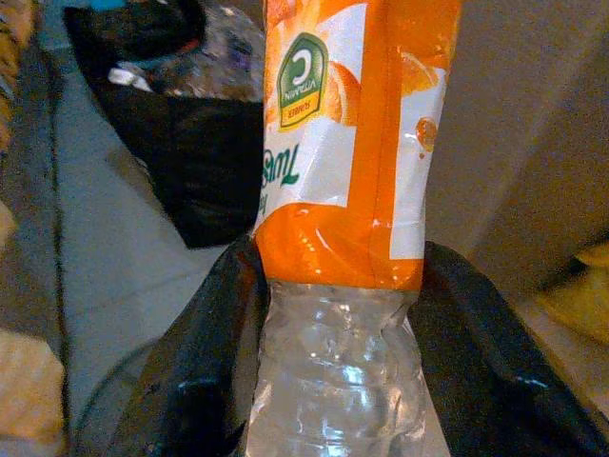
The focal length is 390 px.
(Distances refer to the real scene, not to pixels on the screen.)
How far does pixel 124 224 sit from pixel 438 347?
3.122 ft

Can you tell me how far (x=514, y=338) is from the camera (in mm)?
62

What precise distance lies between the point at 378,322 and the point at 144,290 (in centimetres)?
81.3

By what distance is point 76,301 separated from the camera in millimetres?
789

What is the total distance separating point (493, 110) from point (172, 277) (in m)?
0.678

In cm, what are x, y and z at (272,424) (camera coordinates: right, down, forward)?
(-0.8, 4.7, 9.0)

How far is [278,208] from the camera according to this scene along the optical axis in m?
0.082

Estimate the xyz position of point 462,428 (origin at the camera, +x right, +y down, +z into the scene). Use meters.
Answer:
(0.029, 0.038, 0.071)

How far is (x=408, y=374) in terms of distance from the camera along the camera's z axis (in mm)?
88

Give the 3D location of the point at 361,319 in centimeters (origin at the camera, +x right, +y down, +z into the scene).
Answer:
(1.2, 2.0, 8.0)

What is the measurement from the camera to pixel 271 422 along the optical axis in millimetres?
90

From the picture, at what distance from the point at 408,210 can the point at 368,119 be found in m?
0.020

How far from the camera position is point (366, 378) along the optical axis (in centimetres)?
8.5

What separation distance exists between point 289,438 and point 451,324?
0.047m

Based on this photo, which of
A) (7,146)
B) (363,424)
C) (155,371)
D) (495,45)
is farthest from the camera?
(7,146)

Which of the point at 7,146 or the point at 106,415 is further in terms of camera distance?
the point at 7,146

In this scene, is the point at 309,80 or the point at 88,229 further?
the point at 88,229

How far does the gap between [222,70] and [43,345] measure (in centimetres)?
56.7

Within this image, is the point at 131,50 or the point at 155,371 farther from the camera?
the point at 131,50

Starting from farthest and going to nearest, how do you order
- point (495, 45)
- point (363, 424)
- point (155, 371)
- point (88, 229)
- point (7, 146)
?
point (88, 229)
point (7, 146)
point (495, 45)
point (363, 424)
point (155, 371)

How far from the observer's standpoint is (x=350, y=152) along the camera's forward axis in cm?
7.6

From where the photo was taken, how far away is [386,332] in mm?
83

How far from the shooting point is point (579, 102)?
0.347 meters
